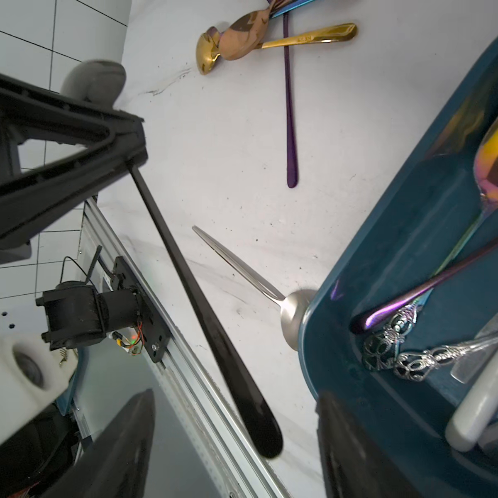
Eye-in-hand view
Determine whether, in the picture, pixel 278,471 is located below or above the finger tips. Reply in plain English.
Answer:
In the picture, pixel 278,471 is below the finger tips.
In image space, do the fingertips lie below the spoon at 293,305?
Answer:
Yes.
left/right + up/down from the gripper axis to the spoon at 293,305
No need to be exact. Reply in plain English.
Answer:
Move the gripper 6 centimetres right and 8 centimetres down.
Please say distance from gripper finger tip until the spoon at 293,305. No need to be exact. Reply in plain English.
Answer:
About 19 centimetres.
